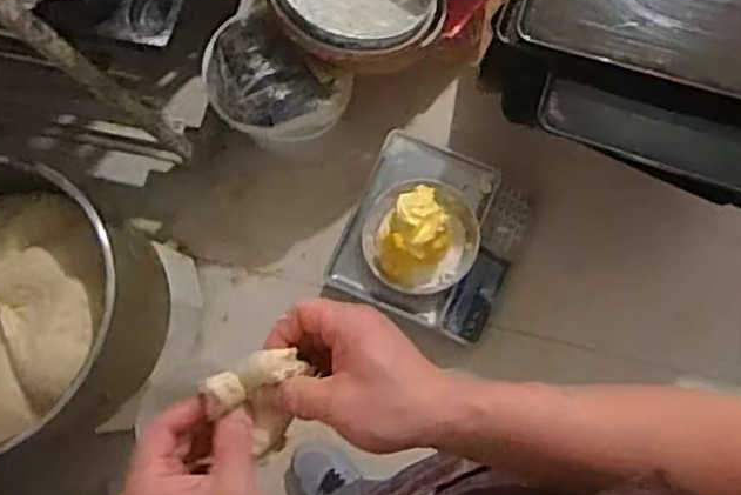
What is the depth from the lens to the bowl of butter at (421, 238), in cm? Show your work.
Opposite edges: (361, 240), (480, 239)
Physical size across the view: about 22.5 cm
Apparent size = sqrt((480 - 361)^2 + (240 - 239)^2) = 119 px
Focal length: about 740 px
Depth = focal length * physical size / apparent size = 740 * 22.5 / 119 = 139.9 cm
